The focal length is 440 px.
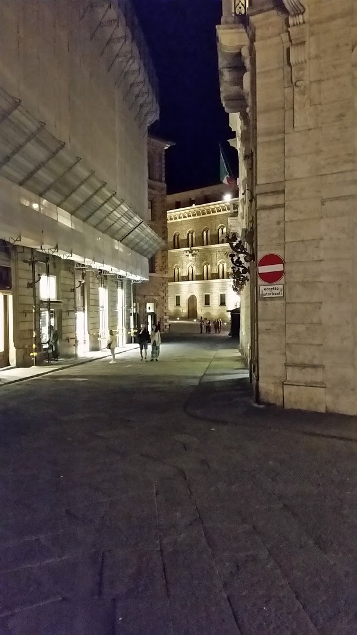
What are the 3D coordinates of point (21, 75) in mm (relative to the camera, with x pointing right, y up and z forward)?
(-5549, 8518, 15375)

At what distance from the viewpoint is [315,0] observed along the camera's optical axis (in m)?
8.26

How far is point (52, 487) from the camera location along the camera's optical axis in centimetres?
512

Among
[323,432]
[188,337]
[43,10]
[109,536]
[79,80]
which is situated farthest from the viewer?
[188,337]

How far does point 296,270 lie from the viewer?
8.61 meters

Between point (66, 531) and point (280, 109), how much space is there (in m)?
8.41

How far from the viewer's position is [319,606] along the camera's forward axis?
9.71 feet

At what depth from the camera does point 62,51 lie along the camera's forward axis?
18531 millimetres

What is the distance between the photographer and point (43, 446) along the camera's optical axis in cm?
678

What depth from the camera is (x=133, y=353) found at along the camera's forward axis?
79.5ft

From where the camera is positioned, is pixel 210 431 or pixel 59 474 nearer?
pixel 59 474

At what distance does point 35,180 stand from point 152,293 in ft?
107

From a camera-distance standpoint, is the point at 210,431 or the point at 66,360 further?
the point at 66,360

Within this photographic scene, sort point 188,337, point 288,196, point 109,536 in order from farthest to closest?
point 188,337 → point 288,196 → point 109,536

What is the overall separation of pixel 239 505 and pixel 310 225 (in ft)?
19.0

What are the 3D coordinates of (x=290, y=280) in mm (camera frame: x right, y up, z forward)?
(2219, 734, 8672)

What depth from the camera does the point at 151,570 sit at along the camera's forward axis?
134 inches

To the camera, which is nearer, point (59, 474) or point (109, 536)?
point (109, 536)

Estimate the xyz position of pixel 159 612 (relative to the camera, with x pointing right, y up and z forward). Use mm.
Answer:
(-126, -1976, 2920)

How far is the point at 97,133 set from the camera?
2250cm

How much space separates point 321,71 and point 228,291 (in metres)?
55.9

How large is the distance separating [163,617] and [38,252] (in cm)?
1741

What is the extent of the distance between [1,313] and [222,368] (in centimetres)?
861
